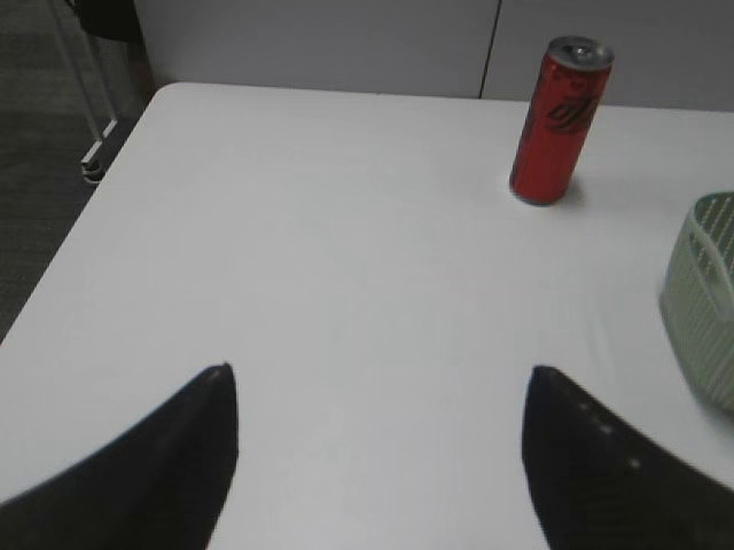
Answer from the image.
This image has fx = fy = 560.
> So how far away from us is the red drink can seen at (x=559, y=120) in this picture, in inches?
18.7
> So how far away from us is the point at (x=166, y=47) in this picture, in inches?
24.8
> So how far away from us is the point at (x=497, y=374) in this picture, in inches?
16.2
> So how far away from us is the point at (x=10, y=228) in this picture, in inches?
52.0
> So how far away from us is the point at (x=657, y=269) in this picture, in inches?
19.1
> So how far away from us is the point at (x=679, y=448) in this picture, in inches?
14.8
